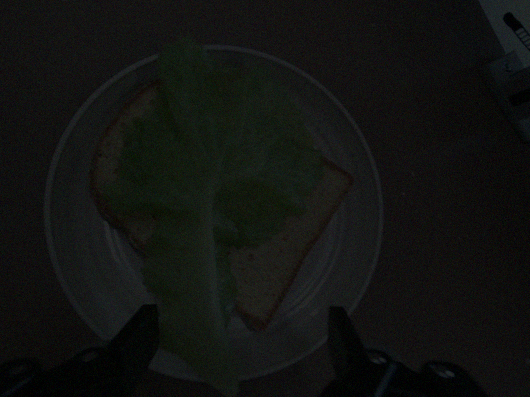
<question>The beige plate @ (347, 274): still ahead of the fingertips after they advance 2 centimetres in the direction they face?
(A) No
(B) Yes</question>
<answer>B</answer>
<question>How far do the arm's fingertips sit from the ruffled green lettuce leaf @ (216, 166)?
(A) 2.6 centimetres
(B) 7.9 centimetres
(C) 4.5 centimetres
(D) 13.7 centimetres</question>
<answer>B</answer>
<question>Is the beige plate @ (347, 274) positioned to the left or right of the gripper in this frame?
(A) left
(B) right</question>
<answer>B</answer>
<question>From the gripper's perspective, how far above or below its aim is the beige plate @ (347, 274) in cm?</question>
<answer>up by 0.4 centimetres</answer>
